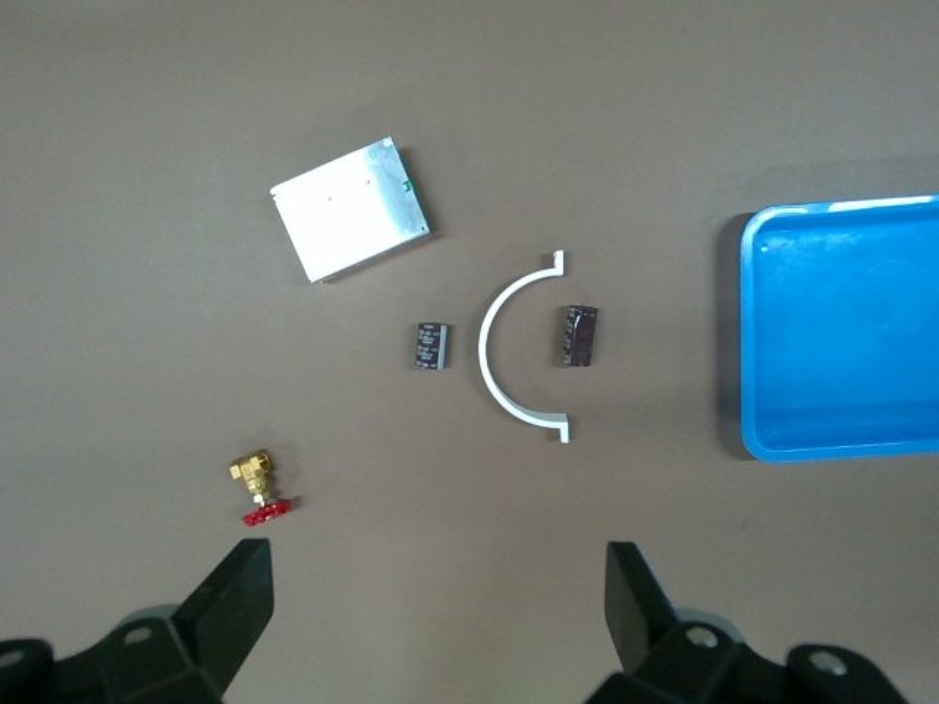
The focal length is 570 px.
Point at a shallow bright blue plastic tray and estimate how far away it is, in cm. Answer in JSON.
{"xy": [839, 277], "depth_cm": 59.4}
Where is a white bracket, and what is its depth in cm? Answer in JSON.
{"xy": [539, 418], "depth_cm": 59.8}
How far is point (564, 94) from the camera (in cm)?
57.5
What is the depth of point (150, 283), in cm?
60.7
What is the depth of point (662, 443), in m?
0.624
